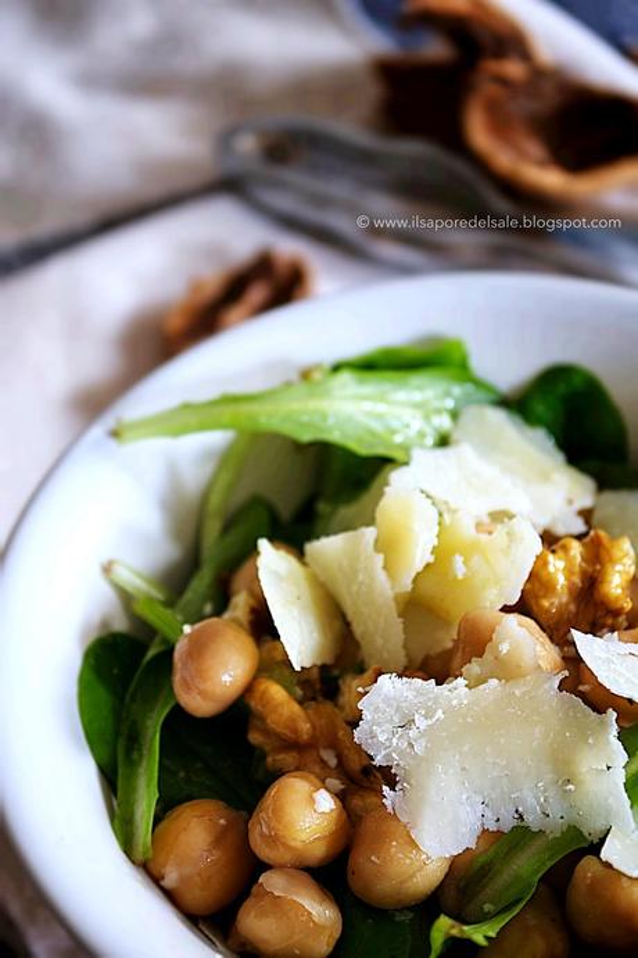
Q1. Which has the larger distance to the camera, the walnut half near (x=236, y=297) or the parmesan shaving near (x=494, y=758)?
1: the parmesan shaving
2: the walnut half
A1. 2

Q2. Need to know how long the walnut half near (x=236, y=297) is before moving on.
1: 1.5 cm
2: 2.7 cm
A2. 2

Q3. If you measured the parmesan shaving near (x=494, y=758) with a tape, what would you get along its longest side?
1: 2.9 cm
2: 4.6 cm
A3. 1

Q4. Of the chickpea near (x=201, y=855) and the leafy green near (x=336, y=411), which one is farther from the camera?
1: the leafy green
2: the chickpea
A4. 1

Q5. I'm about to grab the chickpea near (x=201, y=855). How wide is it, in centimeters?
A5. 1.1 cm

Q6. Before the grasp: does the parmesan shaving near (x=494, y=758) fit within a 0.8 cm grip aperture?
1: Yes
2: No
A6. 2

